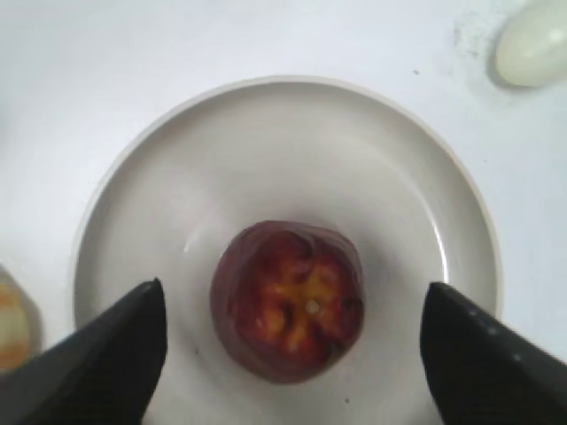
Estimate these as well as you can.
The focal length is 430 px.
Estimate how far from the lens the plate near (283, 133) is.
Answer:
0.260 metres
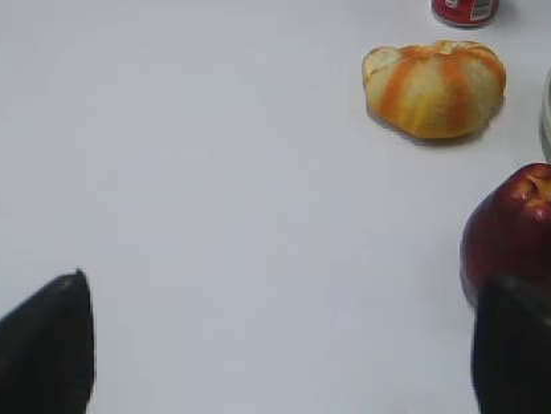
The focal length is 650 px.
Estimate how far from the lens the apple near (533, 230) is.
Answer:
0.346 metres
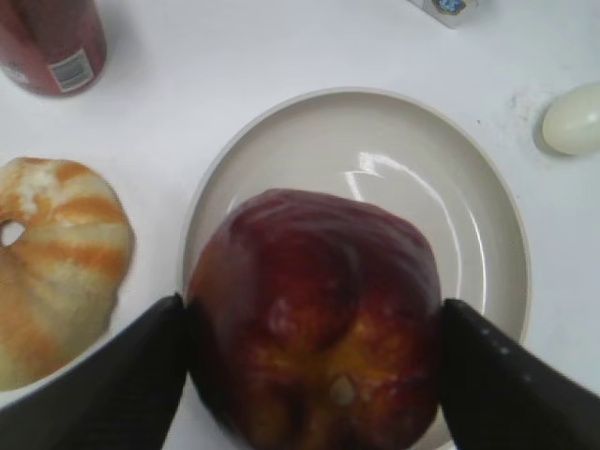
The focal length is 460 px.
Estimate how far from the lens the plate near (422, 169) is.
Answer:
0.304 metres
